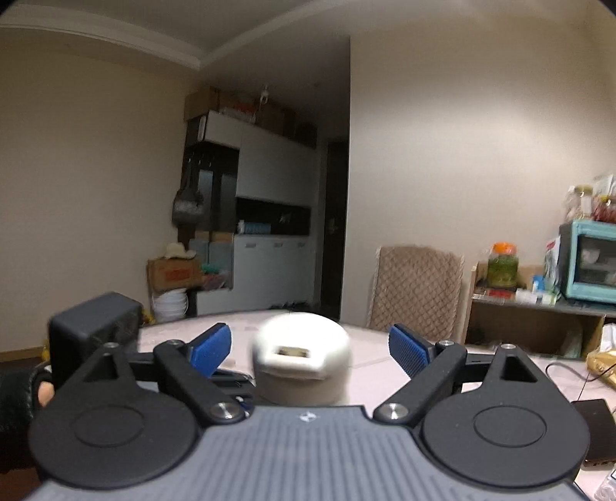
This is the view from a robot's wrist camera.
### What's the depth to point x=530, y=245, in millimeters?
1044 mm.

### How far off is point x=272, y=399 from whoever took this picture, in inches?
5.9 in.

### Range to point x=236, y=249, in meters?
2.528 m.

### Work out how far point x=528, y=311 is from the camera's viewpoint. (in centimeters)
97.7 cm.

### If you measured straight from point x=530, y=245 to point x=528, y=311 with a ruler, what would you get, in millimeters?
306 mm.

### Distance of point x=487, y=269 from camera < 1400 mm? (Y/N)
Y.

